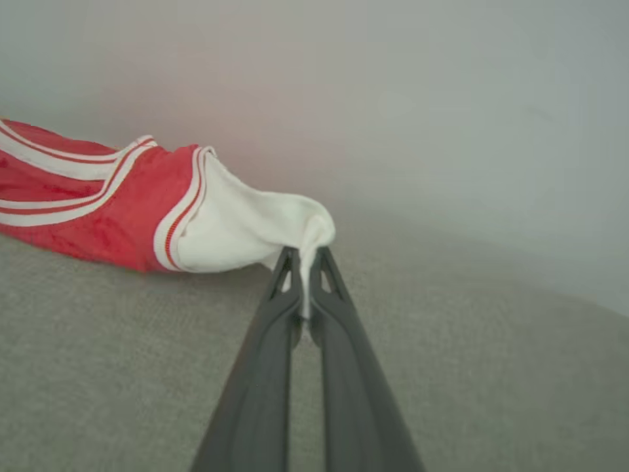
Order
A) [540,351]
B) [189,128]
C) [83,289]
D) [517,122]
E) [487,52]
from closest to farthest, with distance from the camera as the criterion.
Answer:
1. [83,289]
2. [540,351]
3. [487,52]
4. [517,122]
5. [189,128]

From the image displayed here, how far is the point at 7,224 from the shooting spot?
18.7 centimetres

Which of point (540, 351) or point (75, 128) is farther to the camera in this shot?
point (75, 128)

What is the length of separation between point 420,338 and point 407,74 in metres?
0.242

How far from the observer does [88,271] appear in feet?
0.598

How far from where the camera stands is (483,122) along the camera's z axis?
32.0 cm

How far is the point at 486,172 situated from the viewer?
0.357 metres

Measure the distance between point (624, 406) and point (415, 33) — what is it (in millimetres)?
321

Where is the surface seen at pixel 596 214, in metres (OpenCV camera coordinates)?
(0.321, -0.024, 0.364)

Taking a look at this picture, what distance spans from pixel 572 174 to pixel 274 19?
0.343 meters

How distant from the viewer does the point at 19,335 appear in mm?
150

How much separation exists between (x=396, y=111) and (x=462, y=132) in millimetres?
73

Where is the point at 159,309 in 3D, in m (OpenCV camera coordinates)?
(-0.088, 0.041, 0.176)

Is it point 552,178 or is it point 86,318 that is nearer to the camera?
point 86,318

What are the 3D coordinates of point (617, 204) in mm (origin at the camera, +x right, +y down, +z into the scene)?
(334, -35, 350)

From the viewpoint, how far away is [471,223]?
0.408m

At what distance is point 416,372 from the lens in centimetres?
18.6

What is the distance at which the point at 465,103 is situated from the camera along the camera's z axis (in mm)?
312

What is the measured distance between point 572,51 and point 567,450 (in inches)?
11.77

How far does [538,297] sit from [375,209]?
0.689 ft

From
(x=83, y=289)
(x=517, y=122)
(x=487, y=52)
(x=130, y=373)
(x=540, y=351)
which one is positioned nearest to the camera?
(x=130, y=373)

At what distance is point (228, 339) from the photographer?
17.3 cm

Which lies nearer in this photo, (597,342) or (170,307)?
(170,307)
